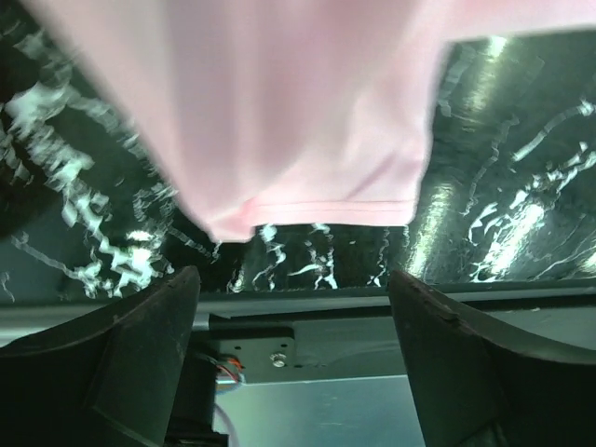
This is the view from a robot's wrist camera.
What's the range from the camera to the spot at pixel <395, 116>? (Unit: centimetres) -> 17.6 cm
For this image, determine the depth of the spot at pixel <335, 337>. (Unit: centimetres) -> 33.0 cm
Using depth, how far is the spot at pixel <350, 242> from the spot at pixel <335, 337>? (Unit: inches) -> 4.9 in
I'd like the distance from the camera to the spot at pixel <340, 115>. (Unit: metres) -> 0.176 m
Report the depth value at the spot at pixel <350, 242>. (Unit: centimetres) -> 24.3 cm
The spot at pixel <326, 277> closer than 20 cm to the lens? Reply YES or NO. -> NO
